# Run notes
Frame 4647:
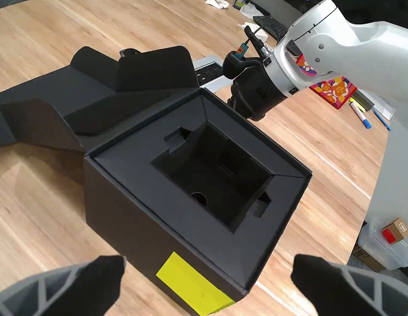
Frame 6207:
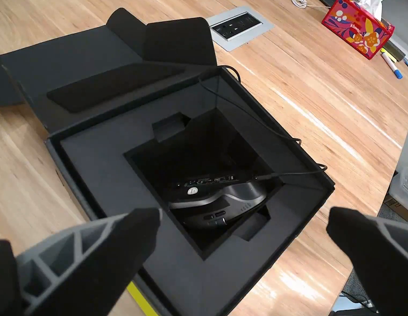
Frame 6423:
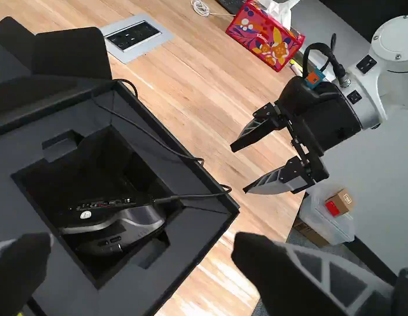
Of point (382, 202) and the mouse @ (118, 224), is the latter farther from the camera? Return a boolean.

false

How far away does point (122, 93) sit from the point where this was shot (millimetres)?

333

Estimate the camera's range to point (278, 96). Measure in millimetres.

886

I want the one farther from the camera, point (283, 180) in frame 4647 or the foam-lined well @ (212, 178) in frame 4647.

foam-lined well @ (212, 178) in frame 4647

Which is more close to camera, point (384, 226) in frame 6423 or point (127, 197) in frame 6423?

point (127, 197) in frame 6423

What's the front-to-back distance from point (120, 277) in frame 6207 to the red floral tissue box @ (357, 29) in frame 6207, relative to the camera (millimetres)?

695

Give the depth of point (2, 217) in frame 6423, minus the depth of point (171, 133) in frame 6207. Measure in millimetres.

-107

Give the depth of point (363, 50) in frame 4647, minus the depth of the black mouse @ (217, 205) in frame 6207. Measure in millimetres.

59

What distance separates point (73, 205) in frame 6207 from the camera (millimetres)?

360

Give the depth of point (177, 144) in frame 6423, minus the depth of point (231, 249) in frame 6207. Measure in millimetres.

92

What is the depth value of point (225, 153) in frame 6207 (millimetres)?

335

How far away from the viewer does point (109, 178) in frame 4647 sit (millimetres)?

263

